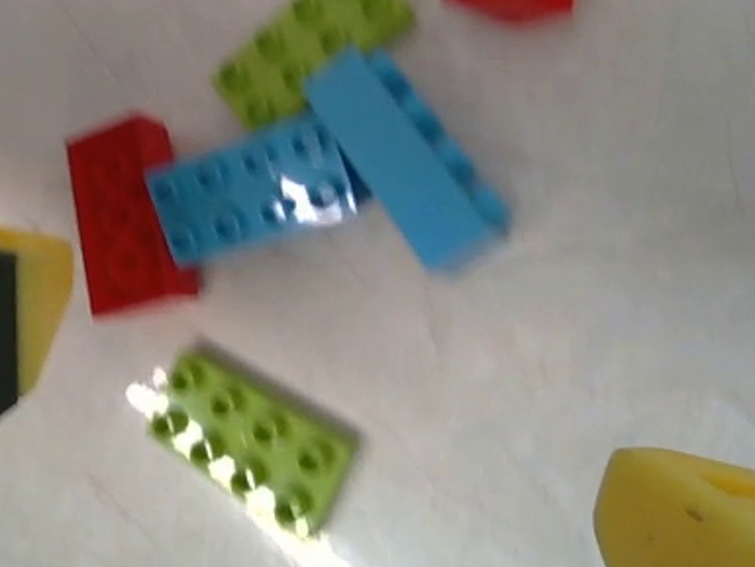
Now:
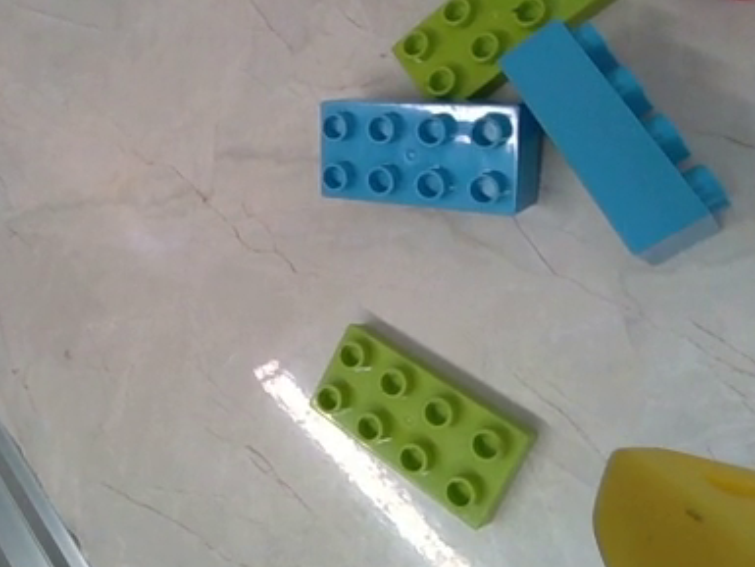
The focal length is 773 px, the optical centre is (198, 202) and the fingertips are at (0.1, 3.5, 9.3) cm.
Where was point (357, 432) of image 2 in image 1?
[191, 456]
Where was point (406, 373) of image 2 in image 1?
[234, 394]
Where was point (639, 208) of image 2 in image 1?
[433, 225]
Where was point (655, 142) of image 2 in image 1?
[443, 163]
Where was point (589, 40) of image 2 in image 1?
[381, 68]
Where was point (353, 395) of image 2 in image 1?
[186, 419]
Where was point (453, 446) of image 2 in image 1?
[281, 463]
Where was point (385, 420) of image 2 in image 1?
[216, 442]
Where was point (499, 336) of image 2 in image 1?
[321, 352]
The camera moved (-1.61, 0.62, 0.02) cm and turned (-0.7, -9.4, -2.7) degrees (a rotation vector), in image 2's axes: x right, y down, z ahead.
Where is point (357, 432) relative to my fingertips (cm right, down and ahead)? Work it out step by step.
Match in image 1: (191, 456)
Lens distortion: small
Without the rotation = (191, 456) rotated by (0.7, 9.4, 2.7) degrees = (307, 451)
Shift in x = 307 - 357 = -50 px
Pixels from centre = 307 - 198 = 109 px
Depth = (focal length * move right - pixels from centre * move ahead) / shift = (773 * (-1.61) - 109 * 0.02) / (-50) = (-1244.53 - 2.18) / (-50) = -1246.71 / (-50) = 24.9 cm
Right of the camera = (x - centre x) * depth / focal length = (357 - 198) * 24.9 / 773 = 5.1 cm
Down from the camera = (y - centre y) * depth / focal length = (432 - 202) * 24.9 / 773 = 7.4 cm
Offset = (right, down, depth) - fingertips = (5.1, 7.4, 24.9) - (0.1, 3.5, 9.3) = (5.0, 3.9, 15.6) cm
Between the fingers? no
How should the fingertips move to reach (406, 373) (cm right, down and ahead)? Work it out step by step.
Match in image 1: (234, 394)
Lens distortion: small
Without the rotation = (234, 394) rotated by (0.7, 9.4, 2.7) degrees = (354, 392)
Shift in x = 354 - 406 = -52 px
Pixels from centre = 354 - 198 = 156 px
Depth = (focal length * move right - pixels from centre * move ahead) / shift = (773 * (-1.61) - 156 * 0.02) / (-52) = (-1244.53 - 3.12) / (-52) = -1247.65 / (-52) = 24.0 cm
Right of the camera = (x - centre x) * depth / focal length = (406 - 198) * 24.0 / 773 = 6.5 cm
Down from the camera = (y - centre y) * depth / focal length = (373 - 202) * 24.0 / 773 = 5.3 cm
Offset = (right, down, depth) - fingertips = (6.5, 5.3, 24.0) - (0.1, 3.5, 9.3) = (6.4, 1.8, 14.7) cm
Between the fingers? no
